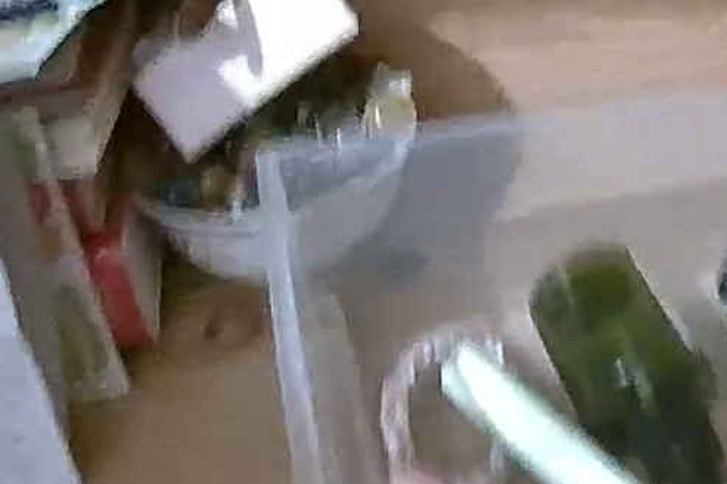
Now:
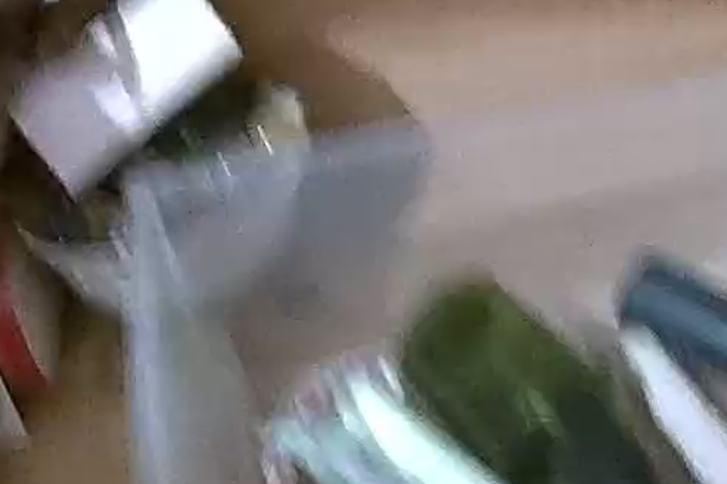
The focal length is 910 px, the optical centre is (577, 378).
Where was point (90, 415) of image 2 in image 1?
[195, 371]
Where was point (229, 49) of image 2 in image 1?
[348, 28]
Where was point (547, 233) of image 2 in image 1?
[644, 220]
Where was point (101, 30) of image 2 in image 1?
[226, 3]
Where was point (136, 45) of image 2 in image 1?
[259, 19]
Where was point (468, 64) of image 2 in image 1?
[563, 55]
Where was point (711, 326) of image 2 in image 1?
out of view
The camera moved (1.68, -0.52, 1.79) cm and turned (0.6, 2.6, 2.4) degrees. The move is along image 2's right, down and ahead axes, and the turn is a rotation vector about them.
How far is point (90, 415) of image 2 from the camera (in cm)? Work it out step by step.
In image 1: (195, 371)
Lens distortion: too large to triangulate
Depth ≈ 27.4 cm
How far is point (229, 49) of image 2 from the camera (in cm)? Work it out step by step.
In image 1: (348, 28)
Lens distortion: too large to triangulate
Depth ≈ 25.5 cm
